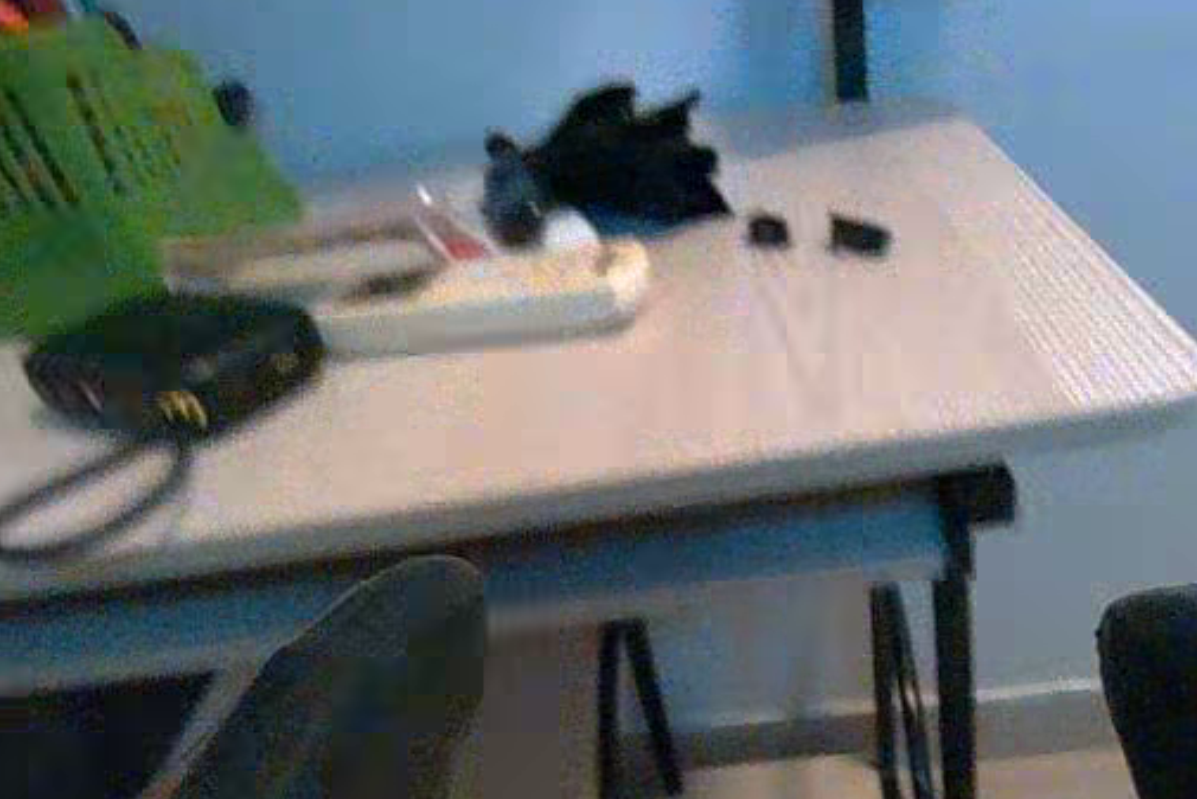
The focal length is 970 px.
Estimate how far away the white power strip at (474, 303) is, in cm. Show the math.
Actual size ≈ 12.8 cm
Opposite edges: (317, 324), (649, 280)
Apparent size = sqrt((649 - 317)^2 + (324 - 280)^2) = 335 px
Distance = focal length * actual size / apparent size = 970 * 12.8 / 335 = 37.1 cm
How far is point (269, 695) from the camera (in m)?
0.071
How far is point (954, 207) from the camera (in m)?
0.420
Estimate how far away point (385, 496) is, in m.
0.289
